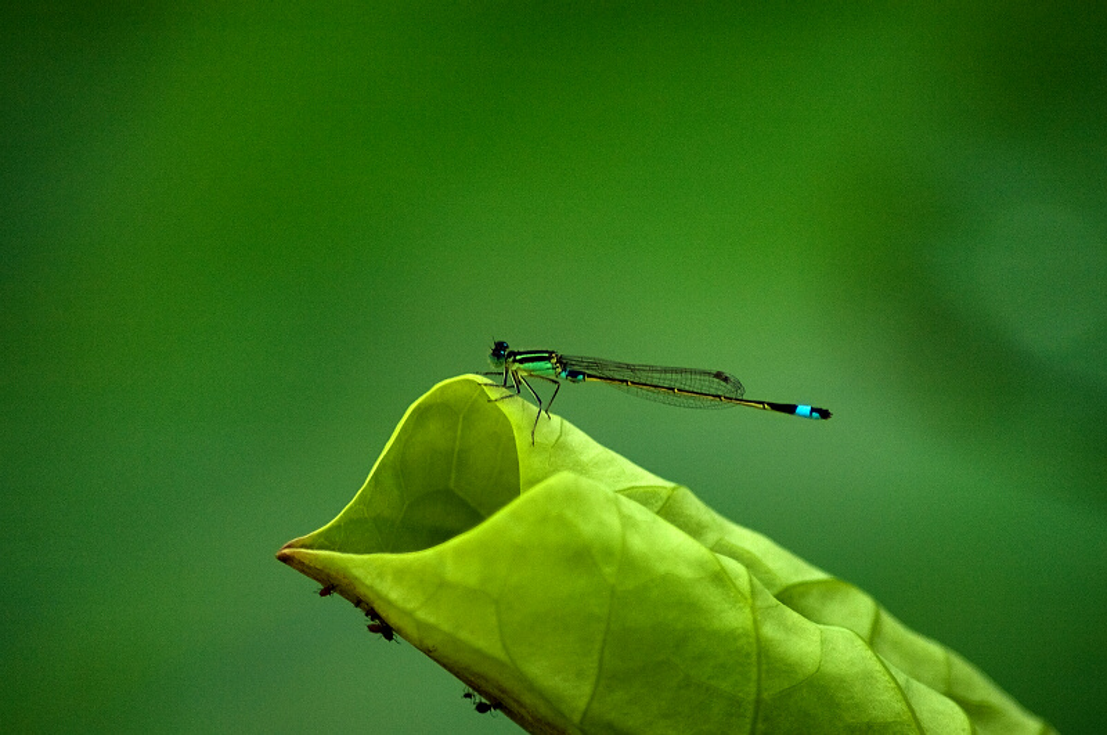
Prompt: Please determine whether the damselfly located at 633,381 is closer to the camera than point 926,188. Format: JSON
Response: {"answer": true}

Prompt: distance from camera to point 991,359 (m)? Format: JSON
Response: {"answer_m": 0.110}

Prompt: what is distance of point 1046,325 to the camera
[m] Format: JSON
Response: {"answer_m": 0.108}

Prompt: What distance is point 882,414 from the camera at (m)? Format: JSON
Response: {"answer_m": 0.114}

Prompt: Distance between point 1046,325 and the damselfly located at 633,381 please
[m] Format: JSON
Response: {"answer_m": 0.051}

